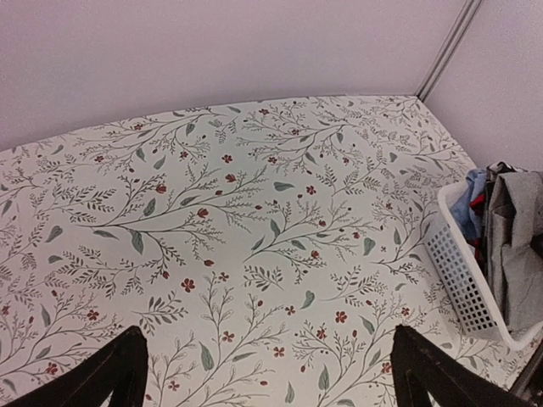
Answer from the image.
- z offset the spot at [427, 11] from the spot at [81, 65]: 0.15 metres.
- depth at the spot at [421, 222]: 0.46 metres.
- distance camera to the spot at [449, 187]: 0.37 metres.
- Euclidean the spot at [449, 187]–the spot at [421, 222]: 0.10 metres.
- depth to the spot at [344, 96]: 0.64 metres.
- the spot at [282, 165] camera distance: 0.47 metres.
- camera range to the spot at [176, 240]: 0.36 metres.
